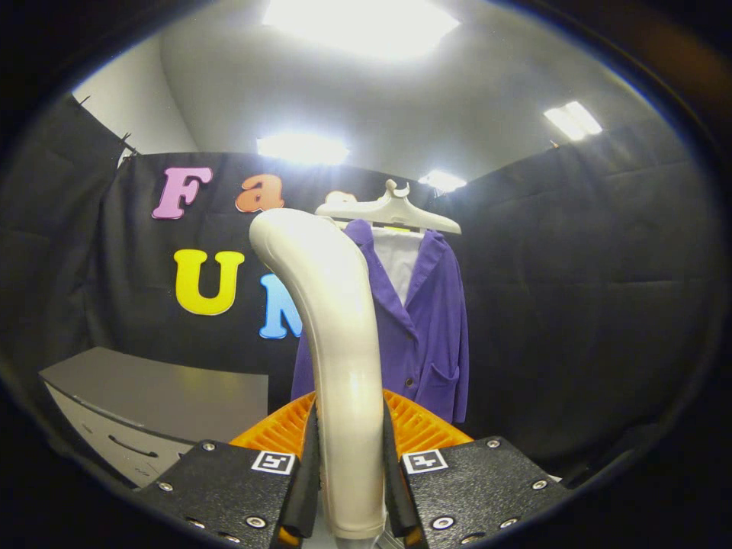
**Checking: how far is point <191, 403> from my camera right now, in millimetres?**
About 300 millimetres

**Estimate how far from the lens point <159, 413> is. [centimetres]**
About 22.9 centimetres

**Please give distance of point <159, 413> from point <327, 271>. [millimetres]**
About 415 millimetres

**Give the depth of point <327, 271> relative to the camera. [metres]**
About 0.116 metres

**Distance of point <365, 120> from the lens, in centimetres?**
About 216.9 centimetres

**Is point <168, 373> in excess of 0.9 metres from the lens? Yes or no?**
No

